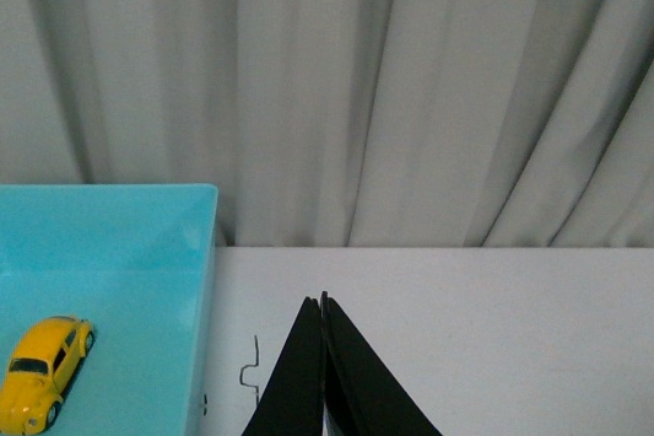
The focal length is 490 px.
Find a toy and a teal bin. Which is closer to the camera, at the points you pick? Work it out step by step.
Toy: pixel (49, 353), depth ≈ 36.5 cm
Teal bin: pixel (136, 288), depth ≈ 48.2 cm
Depths: 36.5 < 48.2
Closer: toy
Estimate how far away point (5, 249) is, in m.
0.484
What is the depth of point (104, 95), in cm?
43.2
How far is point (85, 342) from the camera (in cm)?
40.7
